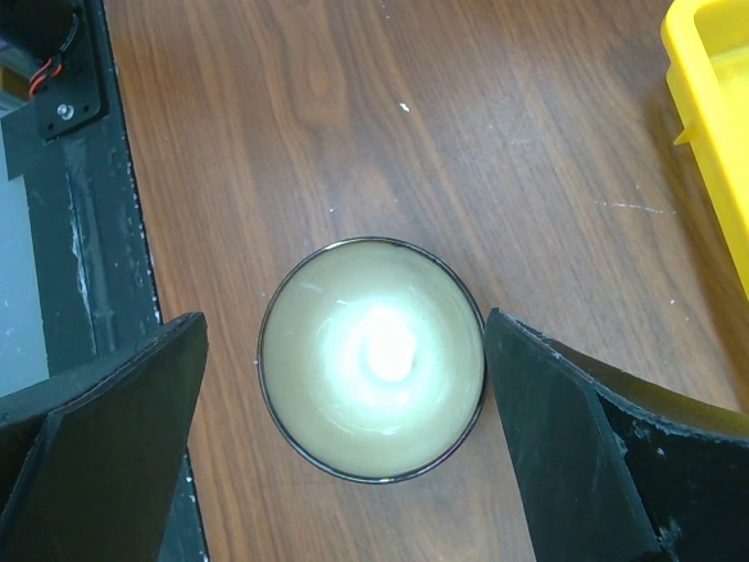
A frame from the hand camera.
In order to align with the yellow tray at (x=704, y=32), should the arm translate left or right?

Confirmed: right.

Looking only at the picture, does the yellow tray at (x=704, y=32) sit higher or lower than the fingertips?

In the picture, the yellow tray at (x=704, y=32) appears higher than the fingertips.

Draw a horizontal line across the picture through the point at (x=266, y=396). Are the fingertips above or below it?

In the picture, the fingertips are above the point at (x=266, y=396).

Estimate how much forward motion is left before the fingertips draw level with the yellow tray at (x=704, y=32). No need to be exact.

7in.

